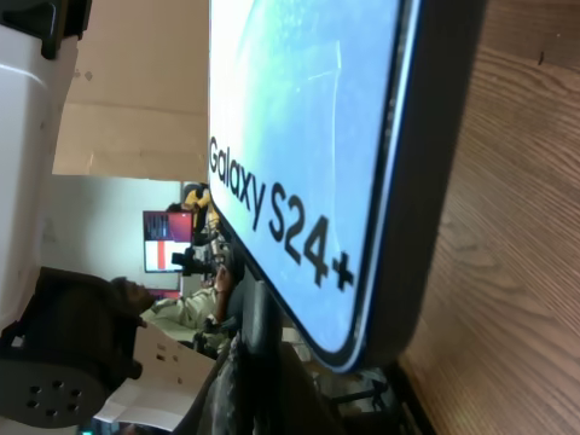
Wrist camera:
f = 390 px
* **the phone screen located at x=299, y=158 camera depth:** 5.3 cm.
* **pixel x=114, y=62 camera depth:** 69.8 cm.
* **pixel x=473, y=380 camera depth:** 37.3 cm.
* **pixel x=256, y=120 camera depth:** 6.8 cm.
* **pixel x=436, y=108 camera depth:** 3.7 cm.
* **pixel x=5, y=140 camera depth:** 18.7 cm.
